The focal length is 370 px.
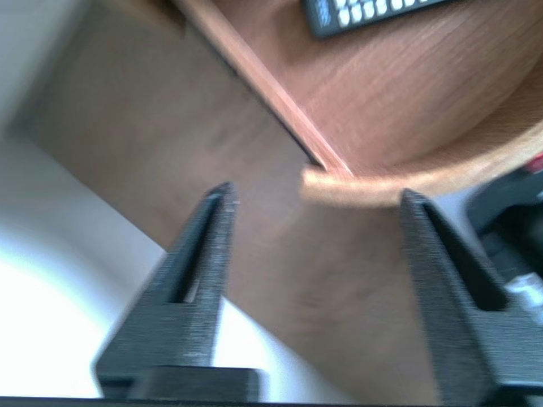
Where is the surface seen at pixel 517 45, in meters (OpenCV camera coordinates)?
(0.219, -0.141, 0.314)

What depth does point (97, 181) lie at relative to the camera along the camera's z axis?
93.8 cm

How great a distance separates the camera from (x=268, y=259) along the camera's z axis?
929mm

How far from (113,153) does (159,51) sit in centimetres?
26.9

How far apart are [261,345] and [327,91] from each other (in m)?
0.740

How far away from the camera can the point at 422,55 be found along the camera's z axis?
12.94 inches

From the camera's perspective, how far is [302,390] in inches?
35.49

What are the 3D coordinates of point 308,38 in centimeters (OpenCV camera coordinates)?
(3.5, -15.4, 34.1)

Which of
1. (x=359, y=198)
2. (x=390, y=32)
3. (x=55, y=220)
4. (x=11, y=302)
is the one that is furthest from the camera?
(x=55, y=220)

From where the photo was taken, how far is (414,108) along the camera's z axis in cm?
33.9

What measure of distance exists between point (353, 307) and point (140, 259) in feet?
1.786

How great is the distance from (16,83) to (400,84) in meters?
0.771

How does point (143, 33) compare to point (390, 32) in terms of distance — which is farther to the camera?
point (143, 33)

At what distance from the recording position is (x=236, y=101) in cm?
85.6

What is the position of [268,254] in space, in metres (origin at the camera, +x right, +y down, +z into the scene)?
(-0.007, 0.128, 0.926)

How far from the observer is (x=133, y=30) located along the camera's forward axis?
2.784 feet

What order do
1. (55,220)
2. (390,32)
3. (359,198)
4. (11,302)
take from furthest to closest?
(55,220) > (11,302) > (390,32) > (359,198)

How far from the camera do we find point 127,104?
2.907ft

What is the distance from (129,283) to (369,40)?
26.36 inches

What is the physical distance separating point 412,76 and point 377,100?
0.125ft

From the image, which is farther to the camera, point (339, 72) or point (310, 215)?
point (310, 215)

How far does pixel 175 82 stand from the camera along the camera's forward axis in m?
0.868

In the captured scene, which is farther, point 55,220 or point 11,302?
point 55,220
